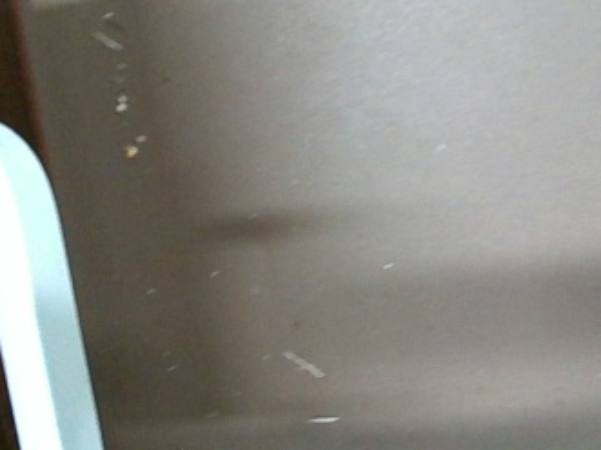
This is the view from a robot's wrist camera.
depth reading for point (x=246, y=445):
278 millimetres.
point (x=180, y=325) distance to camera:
278 millimetres.
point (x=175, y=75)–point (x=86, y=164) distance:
50 millimetres.
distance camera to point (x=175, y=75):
266 millimetres.
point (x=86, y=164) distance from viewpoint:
279 millimetres.
